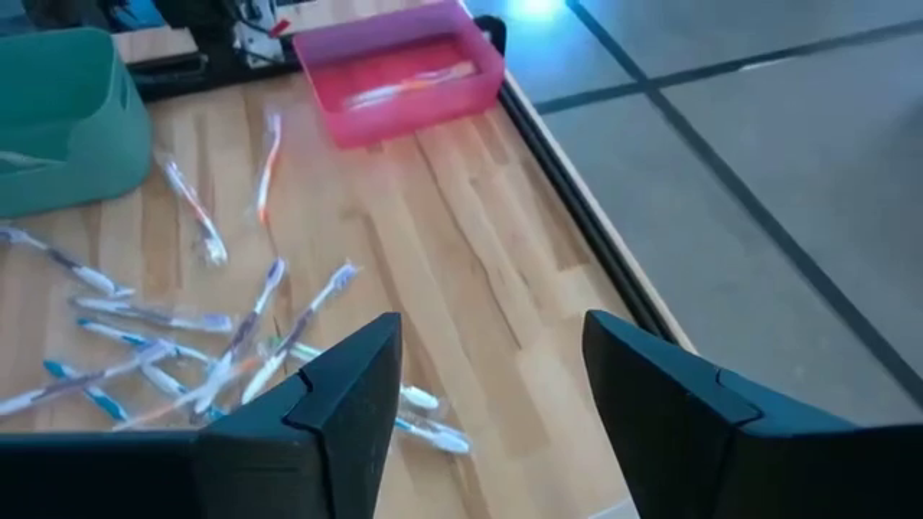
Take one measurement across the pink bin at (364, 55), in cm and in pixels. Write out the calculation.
True span ~ 26.2 cm
Edges: (314, 94), (489, 43)
Span in pixels = sqrt((489 - 314)**2 + (94 - 43)**2) = 182 px
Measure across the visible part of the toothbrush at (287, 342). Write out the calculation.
True span ~ 17.0 cm
Edges: (243, 397), (352, 265)
Span in pixels = sqrt((352 - 243)**2 + (397 - 265)**2) = 171 px
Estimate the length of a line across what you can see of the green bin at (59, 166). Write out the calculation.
True span ~ 20.6 cm
Edges: (75, 29), (75, 203)
Span in pixels = 203 - 29 = 174 px
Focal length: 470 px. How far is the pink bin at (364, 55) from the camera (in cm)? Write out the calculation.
Depth = focal length * true span / span in pixels = 470 * 26.2 / 182 = 67.7 cm
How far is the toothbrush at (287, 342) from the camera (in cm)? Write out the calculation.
Depth = focal length * true span / span in pixels = 470 * 17.0 / 171 = 46.7 cm
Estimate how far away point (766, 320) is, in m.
1.45
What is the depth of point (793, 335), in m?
1.43
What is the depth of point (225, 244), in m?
0.54
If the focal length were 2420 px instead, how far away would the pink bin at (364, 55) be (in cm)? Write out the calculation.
Depth = focal length * true span / span in pixels = 2420 * 26.2 / 182 = 348.4 cm
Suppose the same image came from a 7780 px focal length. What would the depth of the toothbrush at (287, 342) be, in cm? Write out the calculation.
Depth = focal length * true span / span in pixels = 7780 * 17.0 / 171 = 773.5 cm
